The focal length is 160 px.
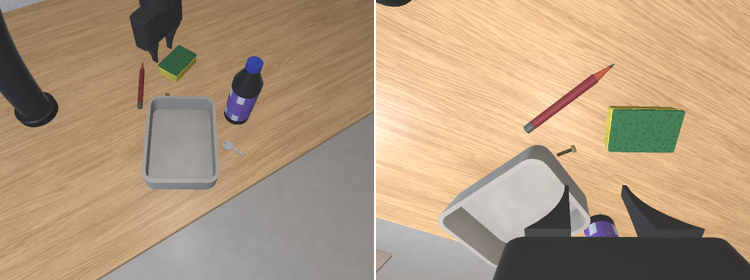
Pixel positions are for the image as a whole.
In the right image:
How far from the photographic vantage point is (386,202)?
0.293 metres

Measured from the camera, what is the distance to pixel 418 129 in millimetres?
243

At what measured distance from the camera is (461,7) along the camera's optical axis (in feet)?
0.621

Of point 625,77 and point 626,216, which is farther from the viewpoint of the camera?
point 626,216

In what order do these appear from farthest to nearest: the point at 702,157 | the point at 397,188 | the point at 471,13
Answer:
the point at 397,188, the point at 702,157, the point at 471,13

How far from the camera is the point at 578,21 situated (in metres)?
0.194

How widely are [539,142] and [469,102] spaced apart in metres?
0.112

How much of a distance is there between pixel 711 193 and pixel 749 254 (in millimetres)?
207

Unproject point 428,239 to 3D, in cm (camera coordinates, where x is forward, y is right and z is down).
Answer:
(162.5, -133.6, 99.4)

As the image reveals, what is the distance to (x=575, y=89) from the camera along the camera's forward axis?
0.695 ft

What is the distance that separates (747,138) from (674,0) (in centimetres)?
22.9

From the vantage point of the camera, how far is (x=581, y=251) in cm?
7.2

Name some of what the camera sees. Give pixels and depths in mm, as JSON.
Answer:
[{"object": "bolt", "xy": [567, 151], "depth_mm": 248}, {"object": "tray", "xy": [512, 203], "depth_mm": 291}, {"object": "sponge", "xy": [642, 129], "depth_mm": 212}, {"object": "marker", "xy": [566, 100], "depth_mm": 215}]

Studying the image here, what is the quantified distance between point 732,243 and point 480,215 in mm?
503

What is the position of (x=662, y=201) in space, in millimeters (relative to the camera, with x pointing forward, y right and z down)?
(293, 179, 109)

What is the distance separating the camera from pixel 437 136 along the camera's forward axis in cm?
24.7

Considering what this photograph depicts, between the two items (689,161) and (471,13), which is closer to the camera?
(471,13)

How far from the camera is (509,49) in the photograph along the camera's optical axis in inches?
8.07
